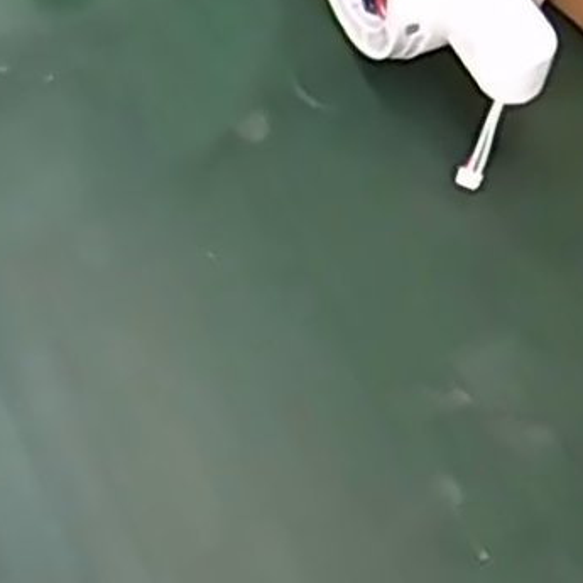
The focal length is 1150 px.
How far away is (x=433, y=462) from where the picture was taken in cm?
27.9

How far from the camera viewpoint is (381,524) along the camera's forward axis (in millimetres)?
272

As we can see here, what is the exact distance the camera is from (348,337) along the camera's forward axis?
29.5cm

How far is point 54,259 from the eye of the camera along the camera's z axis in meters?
0.305

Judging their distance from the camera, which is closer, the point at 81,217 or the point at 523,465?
the point at 523,465

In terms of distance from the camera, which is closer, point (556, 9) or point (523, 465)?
point (523, 465)

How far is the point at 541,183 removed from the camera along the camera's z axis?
1.054 feet

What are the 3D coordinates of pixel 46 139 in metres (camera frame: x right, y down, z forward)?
(-0.068, -0.042, 0.320)

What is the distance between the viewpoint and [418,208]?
0.315 metres

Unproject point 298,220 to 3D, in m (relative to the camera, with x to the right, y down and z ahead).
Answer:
(0.002, -0.019, 0.311)

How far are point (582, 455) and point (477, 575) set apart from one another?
1.56 inches

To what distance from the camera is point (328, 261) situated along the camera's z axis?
30.6cm

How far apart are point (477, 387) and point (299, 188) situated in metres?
0.073

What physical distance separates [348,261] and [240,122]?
5.2 cm

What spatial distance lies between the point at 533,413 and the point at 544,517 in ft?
0.085

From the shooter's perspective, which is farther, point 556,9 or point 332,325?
point 556,9

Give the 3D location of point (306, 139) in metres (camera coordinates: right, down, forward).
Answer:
(0.004, -0.043, 0.323)

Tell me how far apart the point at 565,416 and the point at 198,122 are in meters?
0.126

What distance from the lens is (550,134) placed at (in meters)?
0.329

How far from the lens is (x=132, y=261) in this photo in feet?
1.000

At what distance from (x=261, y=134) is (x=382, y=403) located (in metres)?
0.085
